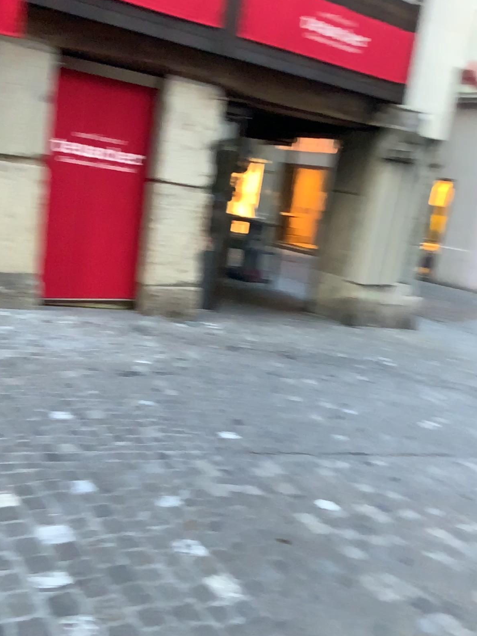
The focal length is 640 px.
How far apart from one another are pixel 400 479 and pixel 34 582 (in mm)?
2254

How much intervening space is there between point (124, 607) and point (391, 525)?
148 cm

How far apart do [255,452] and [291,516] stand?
0.73 m

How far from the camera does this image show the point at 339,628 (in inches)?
84.1

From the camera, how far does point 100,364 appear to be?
4.52 meters

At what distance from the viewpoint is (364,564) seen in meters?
2.59

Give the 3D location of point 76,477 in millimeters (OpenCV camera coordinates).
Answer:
(-718, 703, 2818)

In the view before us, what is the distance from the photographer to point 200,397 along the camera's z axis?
4329mm

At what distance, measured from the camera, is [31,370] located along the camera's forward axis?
4.07m

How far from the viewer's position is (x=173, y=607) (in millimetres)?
2060

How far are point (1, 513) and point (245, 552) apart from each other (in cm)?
95

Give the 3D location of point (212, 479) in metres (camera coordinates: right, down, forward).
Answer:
(-0.13, 0.79, 3.11)

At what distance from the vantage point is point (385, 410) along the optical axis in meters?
4.97

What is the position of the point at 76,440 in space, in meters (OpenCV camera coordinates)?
(-0.82, 0.62, 3.21)

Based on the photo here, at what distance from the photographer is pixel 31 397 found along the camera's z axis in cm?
363

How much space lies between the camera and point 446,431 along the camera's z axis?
4.77 metres
